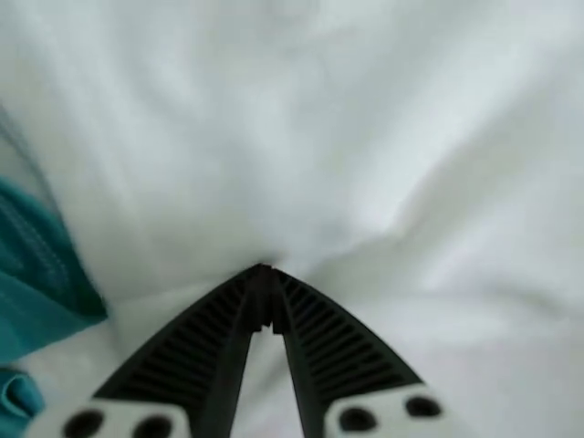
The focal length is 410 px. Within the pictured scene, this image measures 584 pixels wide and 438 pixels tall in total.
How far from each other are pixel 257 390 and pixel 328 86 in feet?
0.338

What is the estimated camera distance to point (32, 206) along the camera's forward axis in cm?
10.9

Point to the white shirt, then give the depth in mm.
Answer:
(348, 137), 111 mm

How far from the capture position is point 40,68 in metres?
0.108

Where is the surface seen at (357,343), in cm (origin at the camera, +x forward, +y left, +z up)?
(9.5, -1.5, -2.9)

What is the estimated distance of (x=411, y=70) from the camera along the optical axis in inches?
4.14

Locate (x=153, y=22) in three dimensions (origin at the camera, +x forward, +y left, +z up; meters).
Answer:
(0.103, 0.034, 0.049)

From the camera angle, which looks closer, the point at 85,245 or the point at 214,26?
the point at 214,26

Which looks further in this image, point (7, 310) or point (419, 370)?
point (419, 370)

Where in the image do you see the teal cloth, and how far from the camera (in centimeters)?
[36, 274], 12.0 centimeters

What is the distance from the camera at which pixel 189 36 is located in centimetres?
10.4

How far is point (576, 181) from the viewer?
0.373 feet

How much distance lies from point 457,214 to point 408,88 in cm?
3.9

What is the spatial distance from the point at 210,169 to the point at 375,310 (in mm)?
67

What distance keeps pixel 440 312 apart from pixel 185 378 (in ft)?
0.266

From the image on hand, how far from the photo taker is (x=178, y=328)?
100 millimetres

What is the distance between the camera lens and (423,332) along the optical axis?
13.2 centimetres

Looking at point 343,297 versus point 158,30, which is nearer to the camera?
point 158,30

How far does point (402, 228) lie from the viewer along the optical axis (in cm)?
12.0
